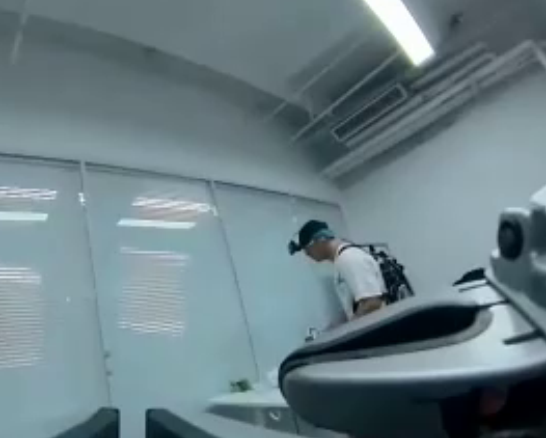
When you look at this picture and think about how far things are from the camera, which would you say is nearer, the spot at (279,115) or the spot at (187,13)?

The spot at (187,13).

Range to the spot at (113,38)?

211cm.

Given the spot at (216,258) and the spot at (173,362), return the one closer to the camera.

The spot at (173,362).

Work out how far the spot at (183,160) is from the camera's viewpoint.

230cm.

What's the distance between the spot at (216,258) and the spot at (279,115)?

223cm.

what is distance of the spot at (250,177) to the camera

284cm.

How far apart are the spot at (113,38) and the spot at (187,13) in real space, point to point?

61cm.

